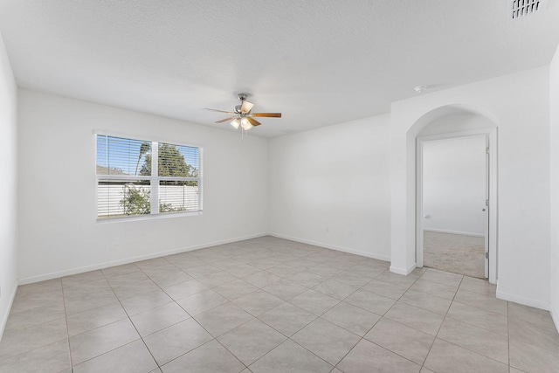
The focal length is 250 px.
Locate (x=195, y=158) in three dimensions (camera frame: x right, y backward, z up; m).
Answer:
(-1.77, -5.18, 0.59)

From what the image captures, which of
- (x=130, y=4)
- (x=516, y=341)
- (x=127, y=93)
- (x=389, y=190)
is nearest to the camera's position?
(x=130, y=4)

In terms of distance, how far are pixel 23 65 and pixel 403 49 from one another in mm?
3940

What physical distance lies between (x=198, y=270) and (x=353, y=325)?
2488 mm

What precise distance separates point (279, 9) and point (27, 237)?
4213 millimetres

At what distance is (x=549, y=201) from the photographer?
8.46 feet

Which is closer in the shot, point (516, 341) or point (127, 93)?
point (516, 341)

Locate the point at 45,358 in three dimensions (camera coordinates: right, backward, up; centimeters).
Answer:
(-179, -188, -132)

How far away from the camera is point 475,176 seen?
6.39 m

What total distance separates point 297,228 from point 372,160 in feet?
7.79

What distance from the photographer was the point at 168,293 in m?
3.04

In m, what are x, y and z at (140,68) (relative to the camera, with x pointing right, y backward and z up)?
(-1.53, -2.71, 1.30)

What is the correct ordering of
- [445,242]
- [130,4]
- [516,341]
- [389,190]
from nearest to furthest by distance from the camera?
[130,4] < [516,341] < [389,190] < [445,242]

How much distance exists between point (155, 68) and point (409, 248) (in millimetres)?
4156

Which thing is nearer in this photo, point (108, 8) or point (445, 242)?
point (108, 8)

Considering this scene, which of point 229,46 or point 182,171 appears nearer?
point 229,46

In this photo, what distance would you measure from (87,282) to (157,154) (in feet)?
7.58

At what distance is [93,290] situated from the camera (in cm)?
312

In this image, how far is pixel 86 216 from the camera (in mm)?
3777

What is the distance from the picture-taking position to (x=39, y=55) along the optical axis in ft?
8.08

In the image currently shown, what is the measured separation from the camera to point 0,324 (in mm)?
2164

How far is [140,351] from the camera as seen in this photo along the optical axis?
6.42 feet

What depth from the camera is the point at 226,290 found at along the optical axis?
312 cm
